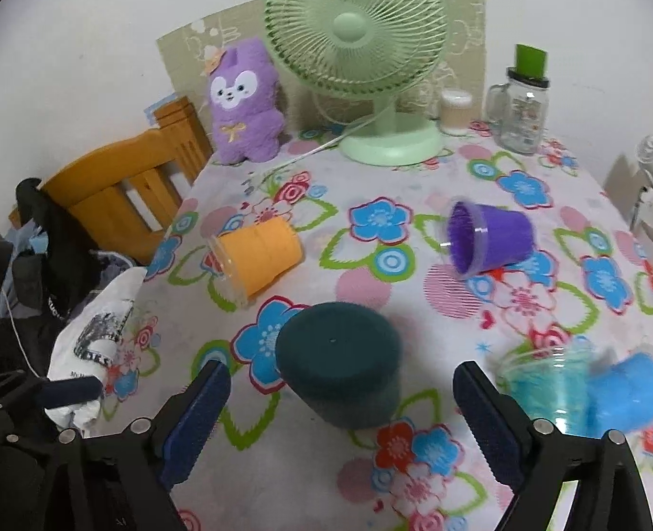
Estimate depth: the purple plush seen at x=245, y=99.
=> 414 mm
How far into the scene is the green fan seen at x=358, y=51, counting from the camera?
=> 256 mm
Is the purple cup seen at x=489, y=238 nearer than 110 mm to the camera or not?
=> nope
